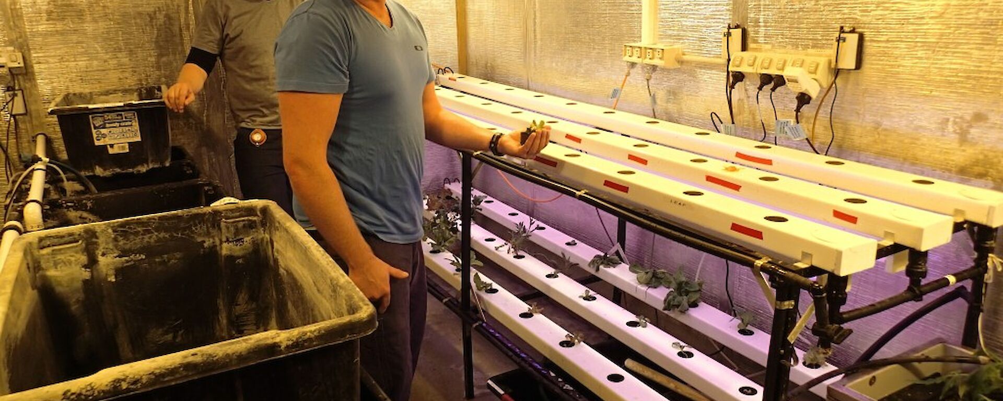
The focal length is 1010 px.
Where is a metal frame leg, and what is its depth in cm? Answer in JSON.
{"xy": [978, 284], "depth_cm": 231.2}
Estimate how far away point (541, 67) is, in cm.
389.9
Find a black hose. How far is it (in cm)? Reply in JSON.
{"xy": [913, 320], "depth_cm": 239.9}
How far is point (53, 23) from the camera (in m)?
3.725
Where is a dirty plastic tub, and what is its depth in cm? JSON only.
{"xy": [130, 201], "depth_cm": 302.8}
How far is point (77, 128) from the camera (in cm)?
326.6
